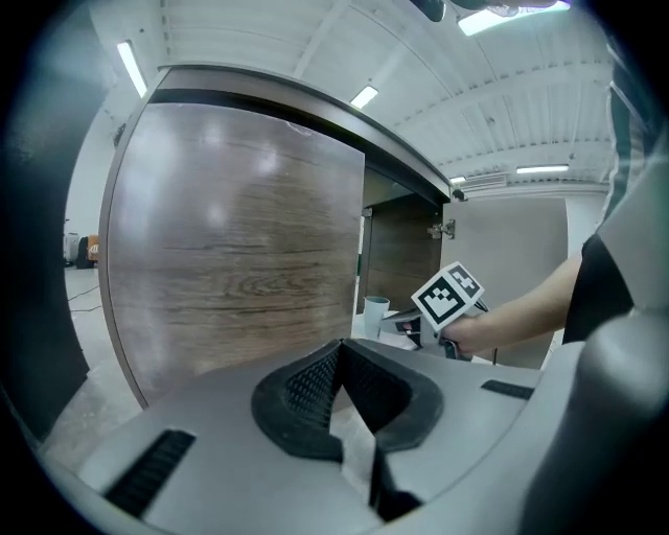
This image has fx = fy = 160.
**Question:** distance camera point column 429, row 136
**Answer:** 2309 millimetres

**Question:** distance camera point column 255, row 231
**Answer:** 184 millimetres

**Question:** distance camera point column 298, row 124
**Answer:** 199 millimetres

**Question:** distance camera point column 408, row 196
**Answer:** 602 millimetres

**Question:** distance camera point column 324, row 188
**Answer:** 227 millimetres

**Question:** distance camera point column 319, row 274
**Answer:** 238 millimetres

